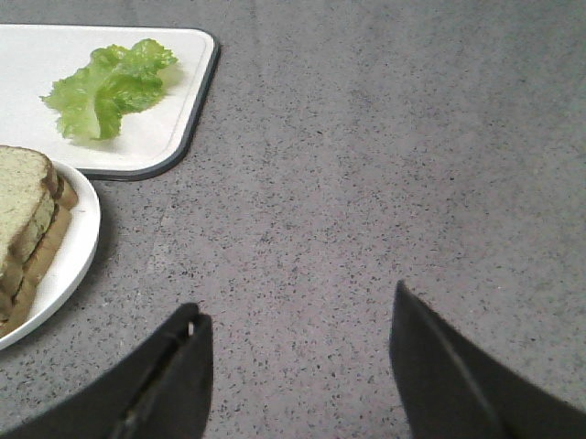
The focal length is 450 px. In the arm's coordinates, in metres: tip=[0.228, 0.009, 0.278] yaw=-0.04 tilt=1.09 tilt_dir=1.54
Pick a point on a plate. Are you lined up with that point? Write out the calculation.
Plate: pixel (74, 256)
Where the gripper would land, going straight down: below the picture
Offset right in the picture ≈ -0.167 m
Offset up in the picture ≈ 0.141 m
Picture right, in the arm's axes = (cos(yaw), sin(yaw)) = (cos(-0.04), sin(-0.04)) = (0.999, -0.040)
Picture up, in the arm's axes = (-sin(yaw), cos(yaw)) = (0.040, 0.999)
Move = offset right × picture right + offset up × picture up = -0.167 × (0.999, -0.040) + 0.141 × (0.040, 0.999) = (-0.161, 0.148) m
New position = tip + move = (0.228, 0.009) + (-0.161, 0.148) = (0.067, 0.157) m
Length of the move = √((-0.161)² + 0.148²) = 0.219 m
Lined up (within 0.02 m)? 0.219 ≥ 0.02, so no
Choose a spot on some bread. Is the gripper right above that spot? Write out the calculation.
Bread: pixel (37, 198)
Where the gripper would land, going straight down: below the picture
Offset right in the picture ≈ -0.186 m
Offset up in the picture ≈ 0.167 m
Picture right, in the arm's axes = (cos(yaw), sin(yaw)) = (cos(-0.04), sin(-0.04)) = (0.999, -0.040)
Picture up, in the arm's axes = (-sin(yaw), cos(yaw)) = (0.040, 0.999)
Move = offset right × picture right + offset up × picture up = -0.186 × (0.999, -0.040) + 0.167 × (0.040, 0.999) = (-0.179, 0.174) m
New position = tip + move = (0.228, 0.009) + (-0.179, 0.174) = (0.049, 0.183) m
Length of the move = √((-0.179)² + 0.174²) = 0.250 m
Lined up (within 0.02 m)? 0.250 ≥ 0.02, so no
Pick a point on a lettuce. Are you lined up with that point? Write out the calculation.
Lettuce: pixel (119, 84)
Where the gripper would land, going straight down: below the picture
Offset right in the picture ≈ -0.172 m
Offset up in the picture ≈ 0.329 m
Picture right, in the arm's axes = (cos(yaw), sin(yaw)) = (cos(-0.04), sin(-0.04)) = (0.999, -0.040)
Picture up, in the arm's axes = (-sin(yaw), cos(yaw)) = (0.040, 0.999)
Move = offset right × picture right + offset up × picture up = -0.172 × (0.999, -0.040) + 0.329 × (0.040, 0.999) = (-0.159, 0.336) m
New position = tip + move = (0.228, 0.009) + (-0.159, 0.336) = (0.069, 0.345) m
Length of the move = √((-0.159)² + 0.336²) = 0.372 m
Lined up (within 0.02 m)? 0.372 ≥ 0.02, so no
